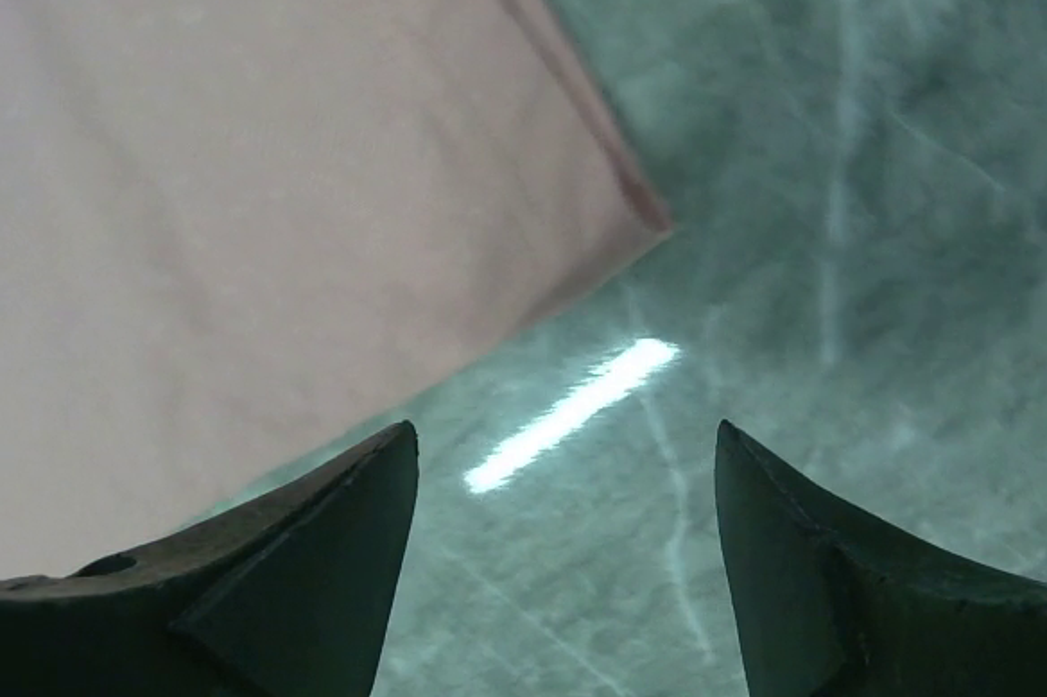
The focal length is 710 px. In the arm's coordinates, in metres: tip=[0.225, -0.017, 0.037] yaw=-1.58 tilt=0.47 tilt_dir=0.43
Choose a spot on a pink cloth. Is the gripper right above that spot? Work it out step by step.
Pink cloth: pixel (309, 160)
Where the gripper would land: (595, 374)
Gap right in the image ~ -0.069 m
Gap up in the image ~ 0.051 m
Image right, in the arm's axes = (cos(yaw), sin(yaw)) = (cos(-1.58), sin(-1.58)) = (-0.009, -1.000)
Image up, in the arm's axes = (-sin(yaw), cos(yaw)) = (1.000, -0.009)
Move = gap right * image right + gap up * image up = -0.069 * (-0.009, -1.000) + 0.051 * (1.000, -0.009) = (0.052, 0.069) m
Goal = tip + move = (0.225, -0.017) + (0.052, 0.069) = (0.277, 0.052) m
Length of the move = sqrt(0.052**2 + 0.069**2) = 0.086 m
Lined up (within 0.02 m)? 0.086 >= 0.02, so no
